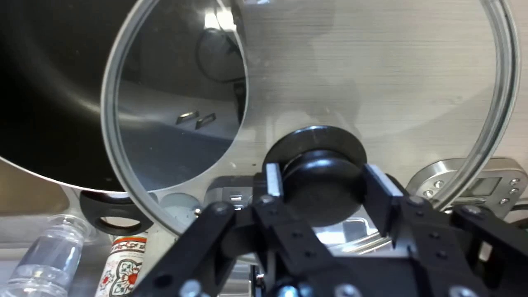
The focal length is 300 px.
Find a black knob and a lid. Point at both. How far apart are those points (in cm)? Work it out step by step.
Black knob: at (323, 185), depth ~ 15.4 cm
Lid: at (418, 102), depth ~ 37.7 cm
Difference across the image ~ 17.8 cm
Depth difference = 37.7 - 15.4 = 22.3 cm
Total distance = sqrt(difference across the image**2 + depth difference**2) = sqrt(17.8**2 + 22.3**2) = 28.5 cm
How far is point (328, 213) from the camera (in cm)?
16.2
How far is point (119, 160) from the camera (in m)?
0.195
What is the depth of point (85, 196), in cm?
31.9
